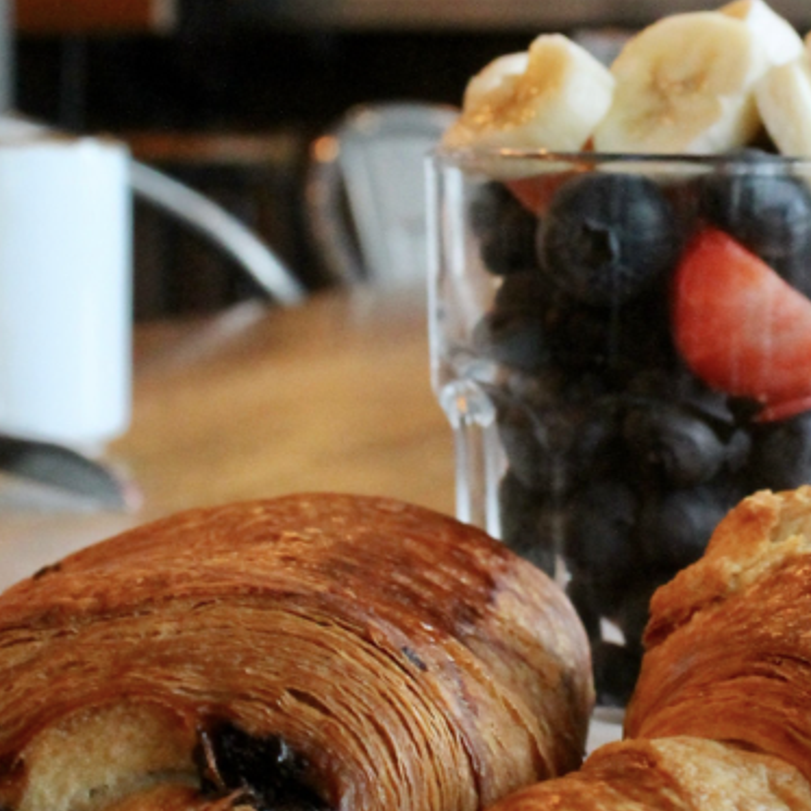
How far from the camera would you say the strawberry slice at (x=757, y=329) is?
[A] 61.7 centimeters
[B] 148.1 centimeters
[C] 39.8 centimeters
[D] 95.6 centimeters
[C]

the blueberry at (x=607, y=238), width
1.9 centimeters

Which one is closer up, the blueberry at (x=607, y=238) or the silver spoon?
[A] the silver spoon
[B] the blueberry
[B]

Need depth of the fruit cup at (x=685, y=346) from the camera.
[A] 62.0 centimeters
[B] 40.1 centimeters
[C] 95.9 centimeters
[B]

